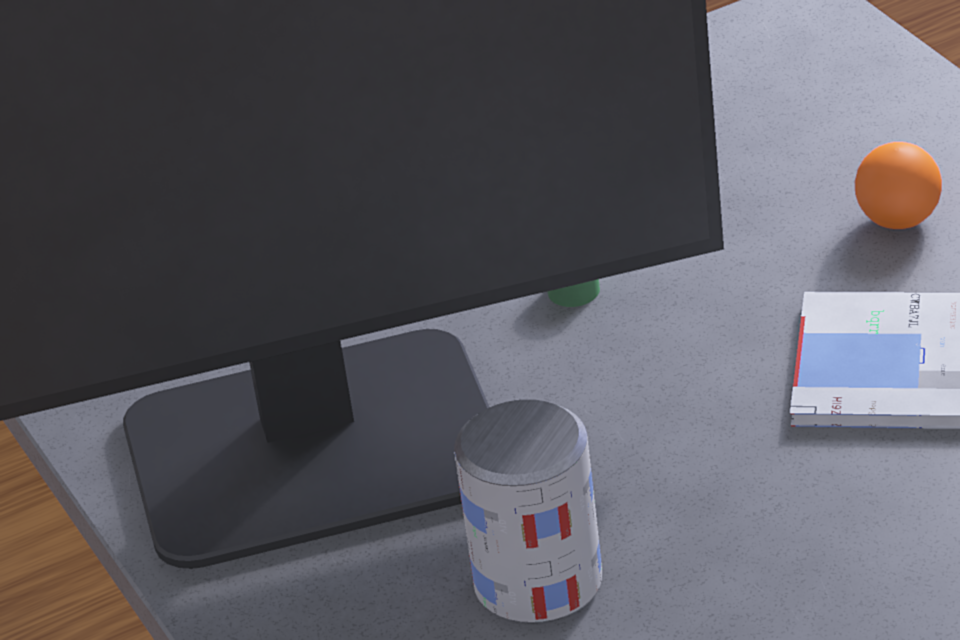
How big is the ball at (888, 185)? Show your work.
True size ≈ 5.6 cm
Edges: (854, 185), (941, 185)
Size in the image = 941 − 854 = 87 px
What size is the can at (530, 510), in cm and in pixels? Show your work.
True size ≈ 12.6 cm
Edges: (514, 400), (546, 621)
Size in the image = √((546 − 514)² + (621 − 400)²) = 223 px
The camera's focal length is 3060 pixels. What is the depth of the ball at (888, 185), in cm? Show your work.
Distance = focal length × true size / size in the image = 3060 × 5.6 / 87 = 197.0 cm
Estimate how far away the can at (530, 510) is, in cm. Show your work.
Distance = focal length × true size / size in the image = 3060 × 12.6 / 223 = 172.9 cm
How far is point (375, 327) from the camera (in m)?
1.83
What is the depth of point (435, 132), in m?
1.77
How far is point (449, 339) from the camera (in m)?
1.94
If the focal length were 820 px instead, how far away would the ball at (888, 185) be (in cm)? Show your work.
Distance = focal length × true size / size in the image = 820 × 5.6 / 87 = 52.8 cm
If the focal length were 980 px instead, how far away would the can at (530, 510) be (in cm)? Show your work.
Distance = focal length × true size / size in the image = 980 × 12.6 / 223 = 55.4 cm
